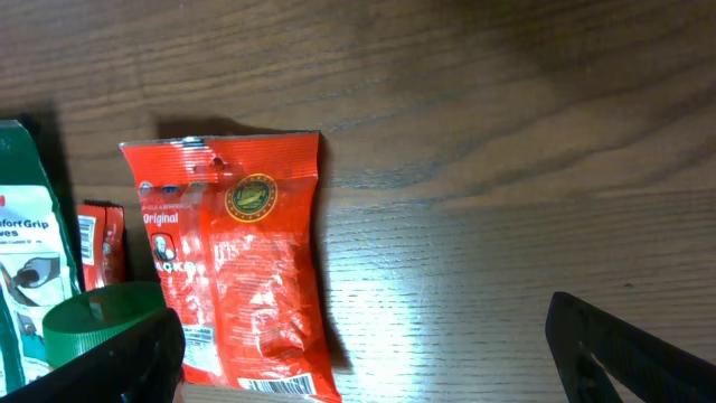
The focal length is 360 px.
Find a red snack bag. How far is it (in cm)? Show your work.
Position in the image: (101, 218)
Endpoints: (80, 247), (123, 246)
Span in pixels = √((123 − 80)² + (247 − 246)²) = 43 px
Actual span ≈ 2.8 cm
Distance = focal length × actual span ÷ span in pixels = 360 × 2.8 ÷ 43 = 23.4 cm
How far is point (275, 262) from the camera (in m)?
0.189
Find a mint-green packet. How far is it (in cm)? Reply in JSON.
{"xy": [38, 268], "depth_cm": 24.9}
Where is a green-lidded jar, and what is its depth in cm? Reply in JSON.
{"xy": [101, 312], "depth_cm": 20.9}
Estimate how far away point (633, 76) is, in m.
0.162
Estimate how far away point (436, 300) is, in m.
0.205
